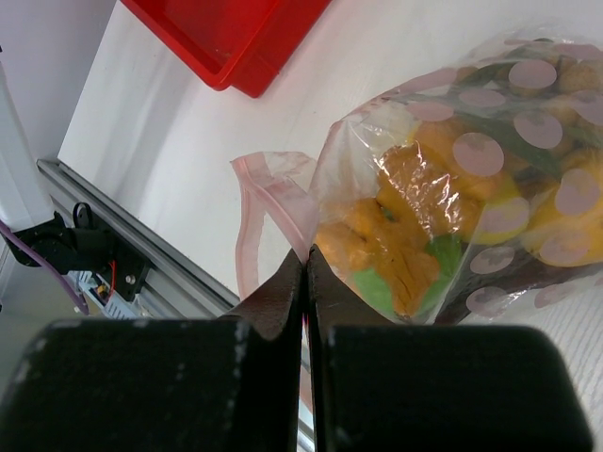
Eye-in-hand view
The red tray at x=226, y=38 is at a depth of 507 mm.
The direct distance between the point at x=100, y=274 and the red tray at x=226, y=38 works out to 400 mm.
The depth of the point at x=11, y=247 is 448 mm.
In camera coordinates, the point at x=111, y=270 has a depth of 557 mm.
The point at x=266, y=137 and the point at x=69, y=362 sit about 438 mm from each other.
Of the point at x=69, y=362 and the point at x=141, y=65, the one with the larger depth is the point at x=141, y=65.
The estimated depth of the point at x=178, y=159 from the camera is 529 mm.
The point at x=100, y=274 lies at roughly 568 mm from the camera.
